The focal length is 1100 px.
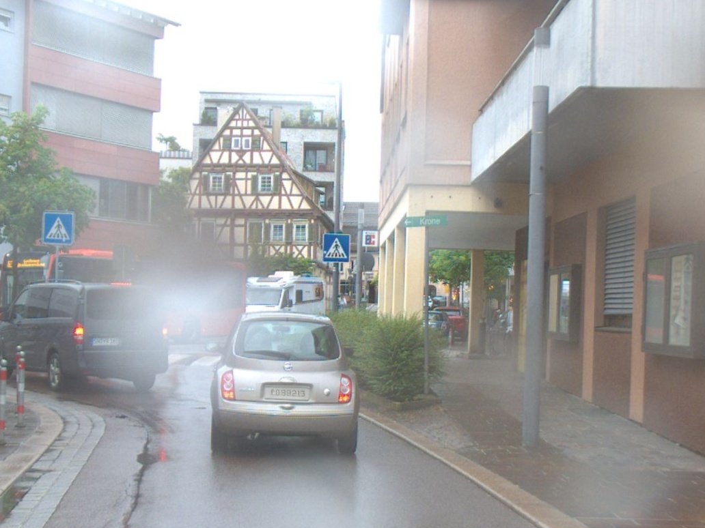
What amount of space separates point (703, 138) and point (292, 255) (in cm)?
5715

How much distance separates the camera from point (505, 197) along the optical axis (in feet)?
67.1

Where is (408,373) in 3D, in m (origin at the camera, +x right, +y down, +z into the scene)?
(0.86, 1.61, 16.98)

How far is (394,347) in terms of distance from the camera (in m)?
17.2

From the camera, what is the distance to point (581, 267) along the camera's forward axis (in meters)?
18.0

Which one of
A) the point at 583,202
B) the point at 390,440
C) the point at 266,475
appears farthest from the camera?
the point at 583,202

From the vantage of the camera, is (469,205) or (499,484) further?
(469,205)

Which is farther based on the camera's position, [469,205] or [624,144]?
[469,205]

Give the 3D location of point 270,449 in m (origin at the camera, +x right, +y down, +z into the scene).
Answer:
(-0.87, 1.88, 11.61)

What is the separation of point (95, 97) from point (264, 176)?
1055 inches

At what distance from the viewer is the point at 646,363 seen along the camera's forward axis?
1434 centimetres

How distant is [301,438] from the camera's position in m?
11.6

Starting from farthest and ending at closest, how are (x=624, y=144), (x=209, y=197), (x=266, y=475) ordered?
(x=209, y=197) → (x=624, y=144) → (x=266, y=475)

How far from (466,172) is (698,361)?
342 inches

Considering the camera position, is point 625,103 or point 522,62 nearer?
point 625,103

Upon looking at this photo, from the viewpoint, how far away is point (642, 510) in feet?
28.5

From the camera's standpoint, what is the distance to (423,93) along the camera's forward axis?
67.0ft

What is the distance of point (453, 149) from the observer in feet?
67.1

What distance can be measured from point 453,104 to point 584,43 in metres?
8.89

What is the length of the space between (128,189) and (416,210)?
27504 mm

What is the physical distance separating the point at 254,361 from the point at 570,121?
506 centimetres

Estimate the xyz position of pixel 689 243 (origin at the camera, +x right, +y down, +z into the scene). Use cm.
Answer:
(369, -21, 1223)

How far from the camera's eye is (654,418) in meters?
14.0
